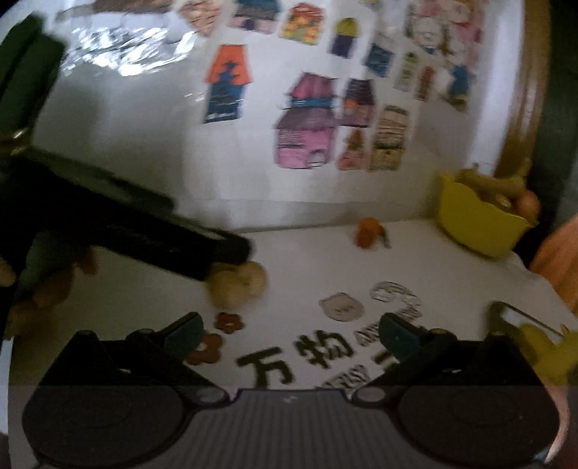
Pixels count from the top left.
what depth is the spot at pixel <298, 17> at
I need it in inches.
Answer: Roughly 8.4 in.
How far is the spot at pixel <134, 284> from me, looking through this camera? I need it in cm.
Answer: Roughly 20.1 cm.
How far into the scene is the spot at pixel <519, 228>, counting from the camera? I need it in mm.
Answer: Roughly 331 mm.
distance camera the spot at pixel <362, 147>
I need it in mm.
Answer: Roughly 334 mm.
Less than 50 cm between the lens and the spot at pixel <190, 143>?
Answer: Yes.
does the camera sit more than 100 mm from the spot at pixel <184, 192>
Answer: Yes.
